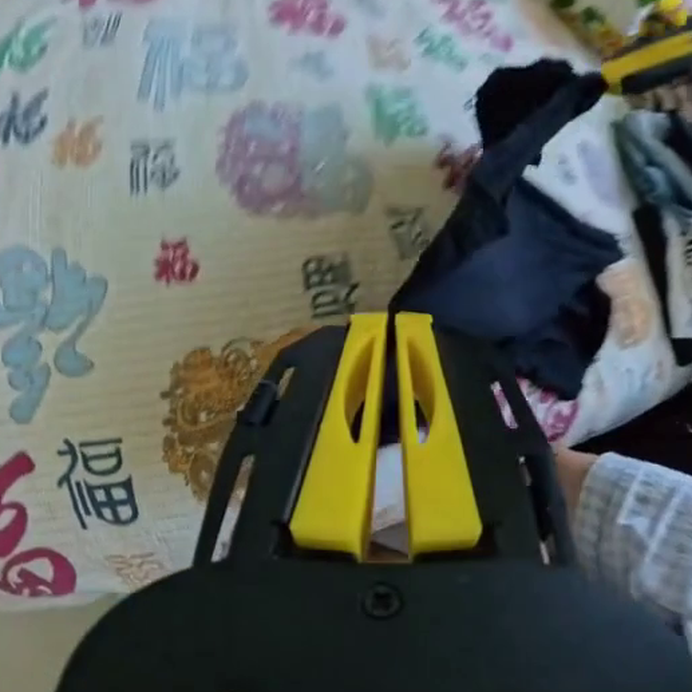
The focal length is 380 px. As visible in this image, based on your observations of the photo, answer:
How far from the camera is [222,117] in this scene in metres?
0.351

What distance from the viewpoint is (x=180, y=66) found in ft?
1.111

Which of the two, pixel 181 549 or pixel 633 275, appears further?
pixel 633 275

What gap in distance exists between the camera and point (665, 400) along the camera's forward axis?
0.646 meters

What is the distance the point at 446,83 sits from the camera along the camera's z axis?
18.02 inches

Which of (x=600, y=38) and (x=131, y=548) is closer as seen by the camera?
(x=131, y=548)

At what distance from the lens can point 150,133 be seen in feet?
1.059

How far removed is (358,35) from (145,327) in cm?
47.7

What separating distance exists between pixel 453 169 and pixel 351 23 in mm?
277

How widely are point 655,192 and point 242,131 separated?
787mm

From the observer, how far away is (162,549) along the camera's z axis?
0.294 metres

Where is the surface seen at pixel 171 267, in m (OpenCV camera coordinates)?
(-0.164, -0.070, 0.327)

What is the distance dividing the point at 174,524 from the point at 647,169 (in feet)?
3.159

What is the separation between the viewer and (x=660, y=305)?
59.3 cm

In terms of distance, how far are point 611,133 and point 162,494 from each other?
1.040m

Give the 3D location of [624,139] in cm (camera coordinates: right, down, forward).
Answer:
(63.4, -46.5, 61.9)

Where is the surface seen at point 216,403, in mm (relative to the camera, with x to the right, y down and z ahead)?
(-118, 53, 331)

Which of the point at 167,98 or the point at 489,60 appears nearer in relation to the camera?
the point at 167,98

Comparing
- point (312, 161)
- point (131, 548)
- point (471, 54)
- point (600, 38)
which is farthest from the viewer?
point (600, 38)

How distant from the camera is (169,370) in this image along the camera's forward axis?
32.0 cm

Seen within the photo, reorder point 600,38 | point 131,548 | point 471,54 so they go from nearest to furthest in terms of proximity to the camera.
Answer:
point 131,548, point 471,54, point 600,38

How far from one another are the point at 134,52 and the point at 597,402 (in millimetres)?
785

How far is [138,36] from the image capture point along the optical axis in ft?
1.045
